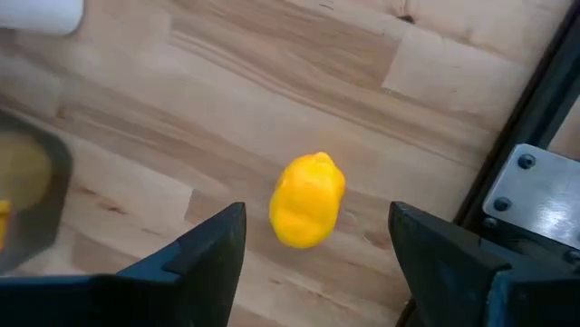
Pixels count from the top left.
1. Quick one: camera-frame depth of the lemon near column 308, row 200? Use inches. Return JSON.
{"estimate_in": 7.4}
